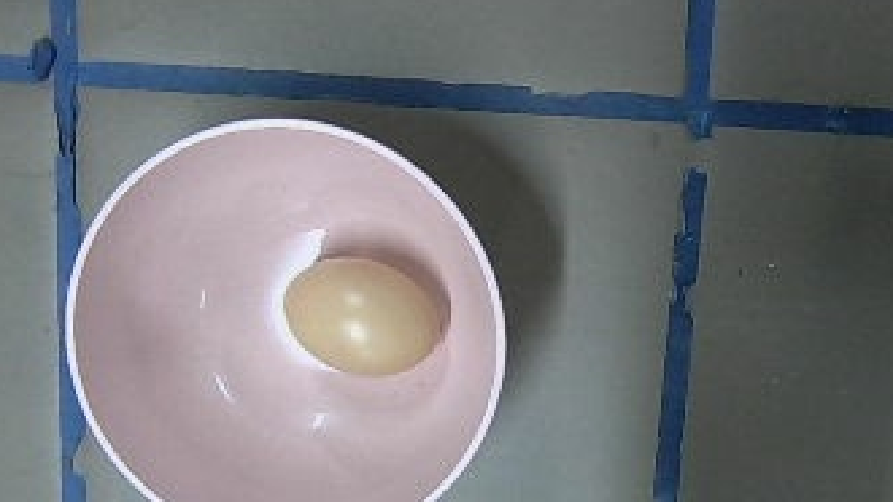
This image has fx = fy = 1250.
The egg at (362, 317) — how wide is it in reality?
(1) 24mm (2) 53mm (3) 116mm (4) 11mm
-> (2) 53mm
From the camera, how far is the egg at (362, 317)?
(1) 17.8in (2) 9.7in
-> (1) 17.8in
